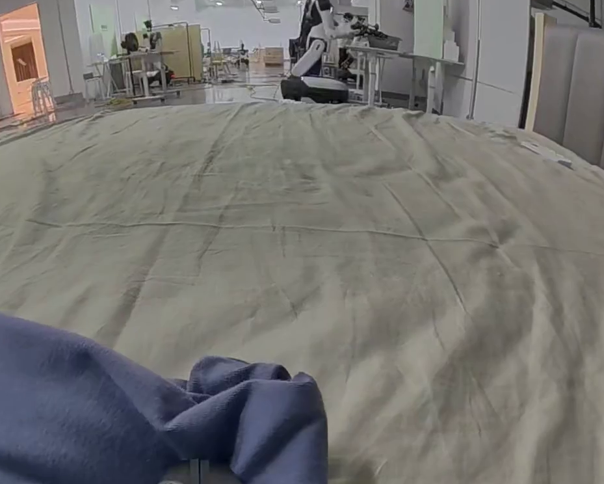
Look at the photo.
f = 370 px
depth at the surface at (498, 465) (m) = 0.13
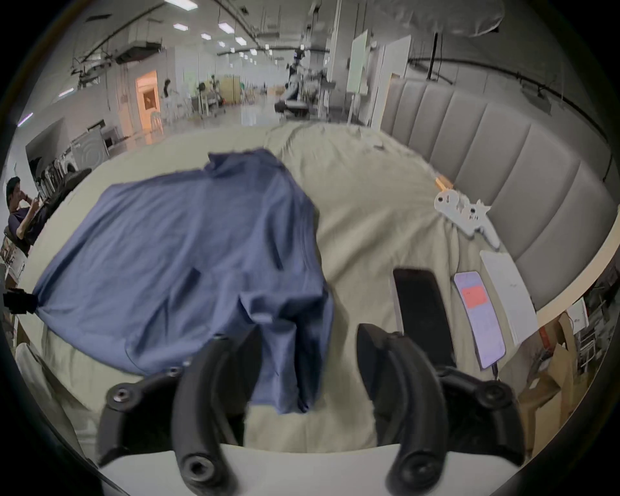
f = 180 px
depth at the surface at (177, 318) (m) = 0.17
